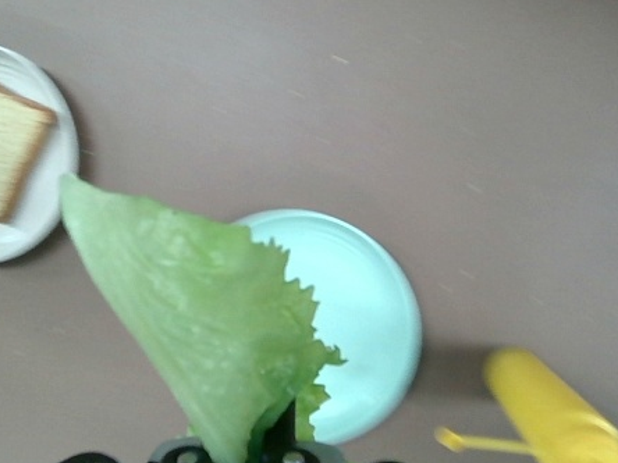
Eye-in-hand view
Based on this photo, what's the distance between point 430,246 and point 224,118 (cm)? 20.8 cm
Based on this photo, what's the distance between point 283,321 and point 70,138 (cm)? 39.7 cm
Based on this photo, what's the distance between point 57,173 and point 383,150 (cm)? 29.2 cm
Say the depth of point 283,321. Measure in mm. 143 mm
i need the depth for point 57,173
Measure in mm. 482 mm
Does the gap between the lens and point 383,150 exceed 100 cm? nope
